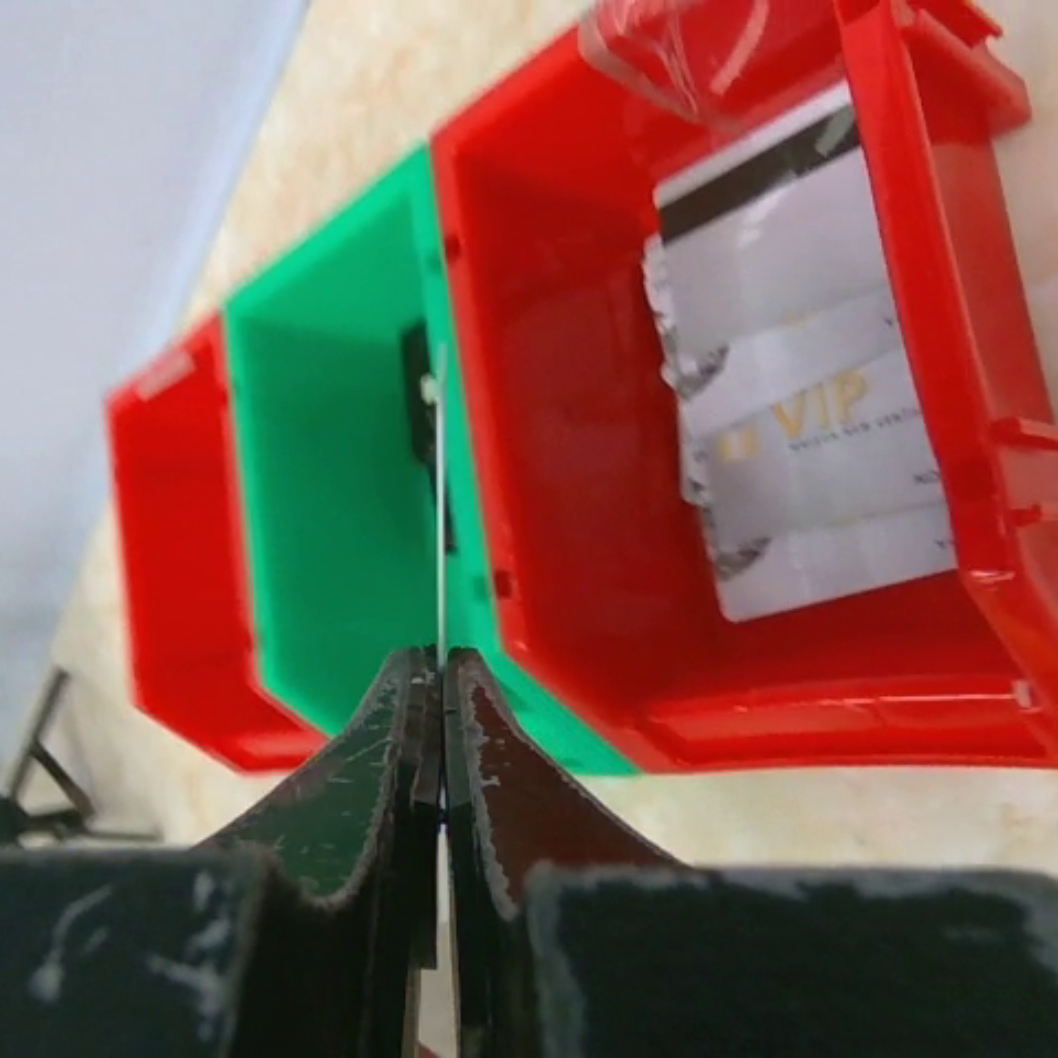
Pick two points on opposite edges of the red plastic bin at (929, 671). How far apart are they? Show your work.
Actual span ≈ 12.6 cm
Edges: (479, 451), (1038, 373)
Apparent span = √((1038 − 479)² + (451 − 373)²) = 564 px
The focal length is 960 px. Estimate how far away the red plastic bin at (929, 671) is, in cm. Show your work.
Distance from the camera = focal length × actual span / apparent span = 960 × 12.6 / 564 = 21.4 cm
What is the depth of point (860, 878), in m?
0.033
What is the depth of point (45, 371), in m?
0.569
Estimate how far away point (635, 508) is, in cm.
26.8
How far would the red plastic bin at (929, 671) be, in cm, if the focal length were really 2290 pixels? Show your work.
Distance from the camera = focal length × actual span / apparent span = 2290 × 12.6 / 564 = 51.2 cm
